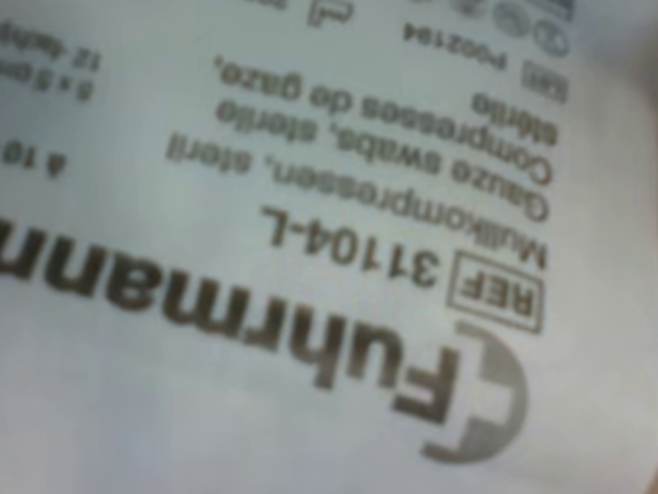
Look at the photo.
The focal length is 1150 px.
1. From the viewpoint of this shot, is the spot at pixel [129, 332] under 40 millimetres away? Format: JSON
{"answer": false}
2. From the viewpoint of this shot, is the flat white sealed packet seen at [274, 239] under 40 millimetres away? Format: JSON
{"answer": false}
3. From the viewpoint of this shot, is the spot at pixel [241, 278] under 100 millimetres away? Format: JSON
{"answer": true}
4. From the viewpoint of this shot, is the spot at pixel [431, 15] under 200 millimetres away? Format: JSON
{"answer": true}
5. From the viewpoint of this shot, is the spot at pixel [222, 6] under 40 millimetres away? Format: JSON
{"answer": false}
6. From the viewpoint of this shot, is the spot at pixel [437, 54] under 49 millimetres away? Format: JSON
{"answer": false}
